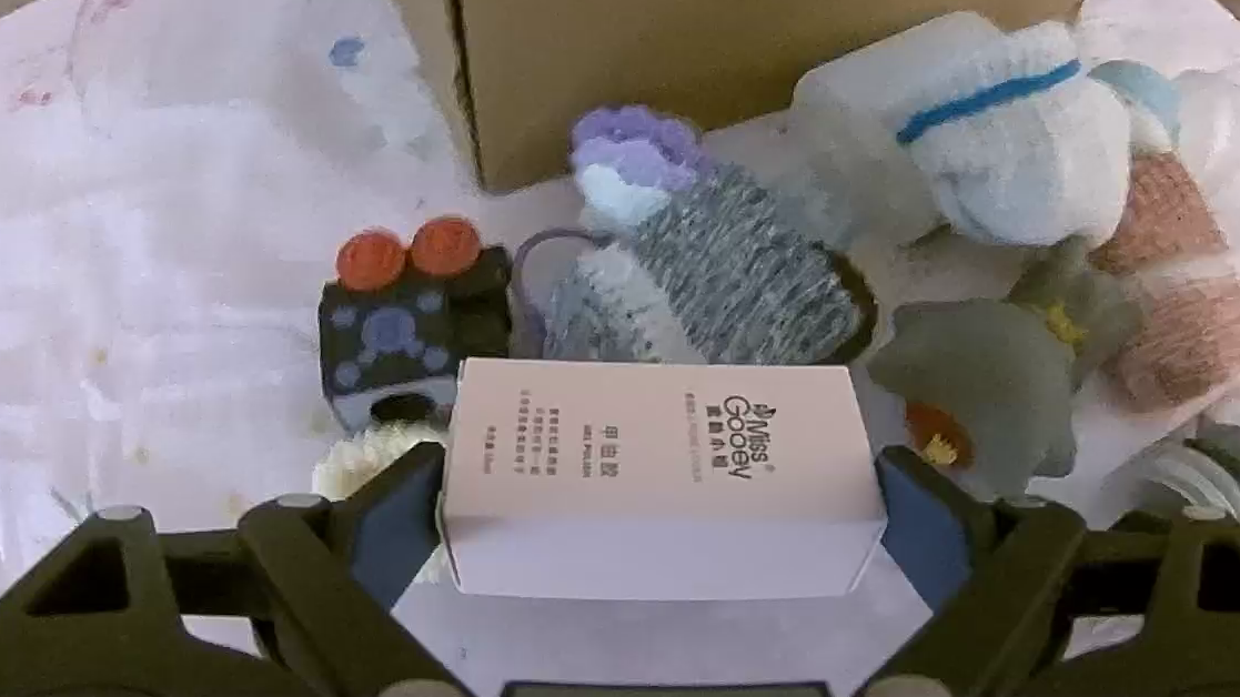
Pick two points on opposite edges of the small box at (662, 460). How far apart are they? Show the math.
Physical span ~ 4.3 cm
Opposite edges: (660, 599), (665, 365)
Span in the image = sqrt((665 - 660)**2 + (599 - 365)**2) = 234 px
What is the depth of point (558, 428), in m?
0.139
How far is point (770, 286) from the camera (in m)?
0.194
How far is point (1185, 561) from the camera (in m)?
0.072
